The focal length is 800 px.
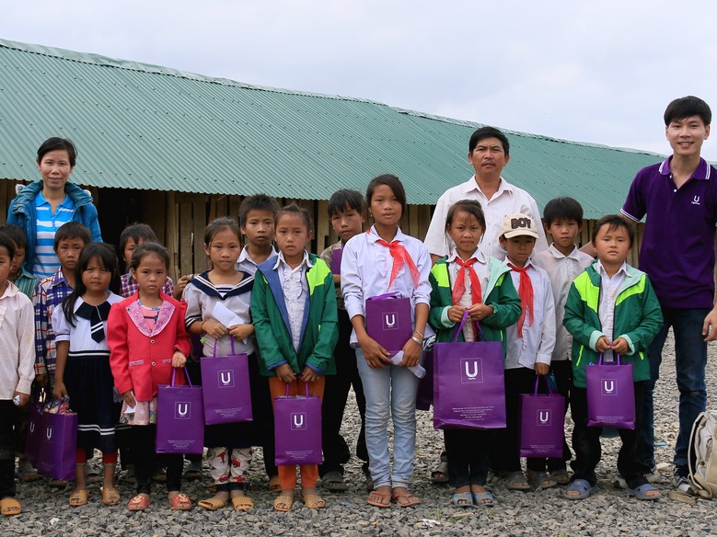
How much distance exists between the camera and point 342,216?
15.6 feet

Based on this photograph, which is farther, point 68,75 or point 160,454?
point 68,75

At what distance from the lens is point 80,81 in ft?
40.0

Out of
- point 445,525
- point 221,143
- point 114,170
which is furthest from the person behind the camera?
point 221,143

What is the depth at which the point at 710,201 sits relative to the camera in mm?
4669

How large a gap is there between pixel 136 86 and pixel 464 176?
6.07m

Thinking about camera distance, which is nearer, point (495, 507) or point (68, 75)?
point (495, 507)

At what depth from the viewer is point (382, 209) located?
4.42 m

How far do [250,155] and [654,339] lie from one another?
8407 mm

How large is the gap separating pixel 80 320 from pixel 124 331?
297 millimetres

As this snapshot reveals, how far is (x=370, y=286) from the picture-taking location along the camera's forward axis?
440 cm

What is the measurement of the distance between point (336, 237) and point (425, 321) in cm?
883

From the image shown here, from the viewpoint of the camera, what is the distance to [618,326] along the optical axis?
4494mm

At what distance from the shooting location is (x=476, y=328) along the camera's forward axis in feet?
14.6

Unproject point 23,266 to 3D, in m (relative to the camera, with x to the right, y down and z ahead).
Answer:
(-2.03, -0.01, 4.82)

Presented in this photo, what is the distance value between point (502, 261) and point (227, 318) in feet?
5.32

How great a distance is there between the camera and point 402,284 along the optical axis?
440cm

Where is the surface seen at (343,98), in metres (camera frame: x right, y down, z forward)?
(-0.31, -3.52, 16.72)

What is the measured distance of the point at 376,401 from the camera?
434 centimetres

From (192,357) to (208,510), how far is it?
33.0 inches

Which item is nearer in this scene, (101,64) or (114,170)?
(114,170)

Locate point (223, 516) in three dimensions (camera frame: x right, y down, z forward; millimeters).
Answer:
(-698, 1280, 4131)

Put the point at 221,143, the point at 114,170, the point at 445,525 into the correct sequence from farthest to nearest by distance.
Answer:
the point at 221,143
the point at 114,170
the point at 445,525
